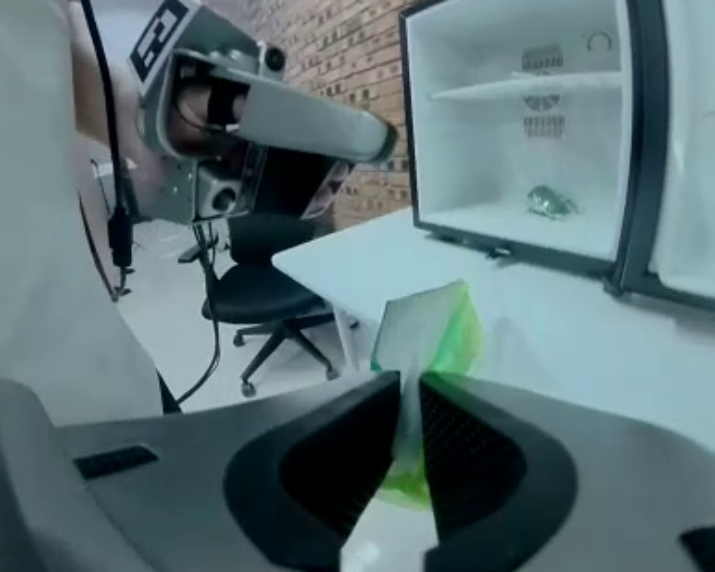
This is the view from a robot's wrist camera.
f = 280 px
| more distant of the fridge at pixel x=536, y=128 / the office chair at pixel x=258, y=295 | The office chair |
| the counter at pixel x=619, y=339 camera distance | 23 centimetres |
| the spot at pixel x=413, y=287 depth from viewpoint | 42 centimetres |
| distance camera to the spot at pixel x=341, y=73 | 102 centimetres |
